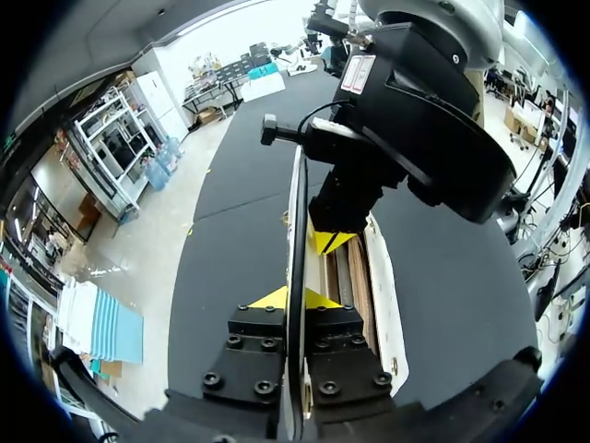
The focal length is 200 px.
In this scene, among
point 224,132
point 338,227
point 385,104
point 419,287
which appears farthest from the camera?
point 224,132

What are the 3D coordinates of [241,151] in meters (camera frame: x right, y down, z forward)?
(-0.191, -0.242, 0.650)

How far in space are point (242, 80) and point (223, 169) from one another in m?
4.601

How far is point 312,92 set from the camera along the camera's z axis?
932 millimetres

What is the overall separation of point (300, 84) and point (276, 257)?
1.329 metres

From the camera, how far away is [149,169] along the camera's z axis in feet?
7.726

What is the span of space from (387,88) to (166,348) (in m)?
1.706

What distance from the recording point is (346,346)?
0.066 metres

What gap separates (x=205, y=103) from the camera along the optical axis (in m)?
4.060

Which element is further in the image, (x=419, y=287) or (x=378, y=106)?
(x=419, y=287)

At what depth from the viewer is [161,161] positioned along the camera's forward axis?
2.555 meters

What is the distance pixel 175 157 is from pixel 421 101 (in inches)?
148.89

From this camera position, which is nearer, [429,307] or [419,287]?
[429,307]

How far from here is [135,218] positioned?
2324mm

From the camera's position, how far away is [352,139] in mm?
102

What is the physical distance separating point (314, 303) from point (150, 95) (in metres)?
5.128

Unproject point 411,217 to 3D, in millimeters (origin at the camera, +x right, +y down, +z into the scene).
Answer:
(217, -5, 316)

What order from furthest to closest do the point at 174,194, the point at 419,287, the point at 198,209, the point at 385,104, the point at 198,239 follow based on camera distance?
the point at 174,194 > the point at 198,209 > the point at 198,239 > the point at 419,287 > the point at 385,104

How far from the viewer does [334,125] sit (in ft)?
0.329

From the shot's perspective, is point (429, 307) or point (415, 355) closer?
point (415, 355)

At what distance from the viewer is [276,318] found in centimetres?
7.9

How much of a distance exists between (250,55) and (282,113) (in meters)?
4.518

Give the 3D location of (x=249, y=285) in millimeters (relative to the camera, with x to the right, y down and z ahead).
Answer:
(-79, 115, 321)
